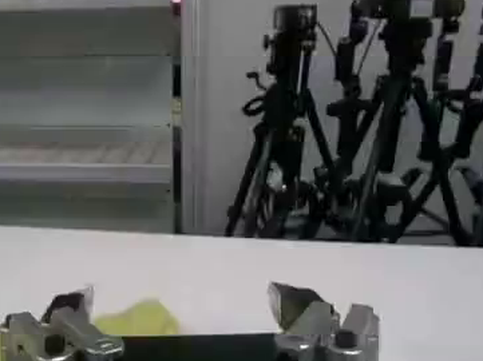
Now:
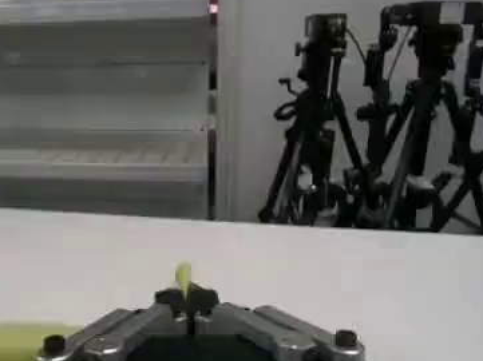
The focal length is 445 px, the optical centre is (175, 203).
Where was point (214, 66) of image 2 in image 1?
[178, 58]
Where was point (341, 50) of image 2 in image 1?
[311, 43]
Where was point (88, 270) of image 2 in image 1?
[32, 298]
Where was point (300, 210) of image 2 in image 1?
[270, 209]
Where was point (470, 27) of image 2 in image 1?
[439, 21]
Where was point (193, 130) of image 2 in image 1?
[158, 126]
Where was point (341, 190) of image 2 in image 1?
[312, 188]
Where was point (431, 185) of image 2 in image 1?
[401, 181]
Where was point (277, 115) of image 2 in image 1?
[245, 110]
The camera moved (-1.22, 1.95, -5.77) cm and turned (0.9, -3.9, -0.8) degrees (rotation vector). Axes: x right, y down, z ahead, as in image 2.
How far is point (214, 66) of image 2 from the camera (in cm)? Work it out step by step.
In image 1: (178, 58)
Lens distortion: small
Corrected for the turn = (178, 58) rotated by (-0.9, 3.9, 0.8) degrees = (210, 66)
Shift in x = 210 - 214 = -4 px, too small to triangulate
Depth by eye: about 86.5 cm
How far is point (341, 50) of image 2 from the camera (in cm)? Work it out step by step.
In image 1: (311, 43)
Lens distortion: small
Corrected for the turn = (311, 43) rotated by (-0.9, 3.9, 0.8) degrees = (346, 49)
Shift in x = 346 - 341 = 5 px, too small to triangulate
Depth by eye: about 92.5 cm
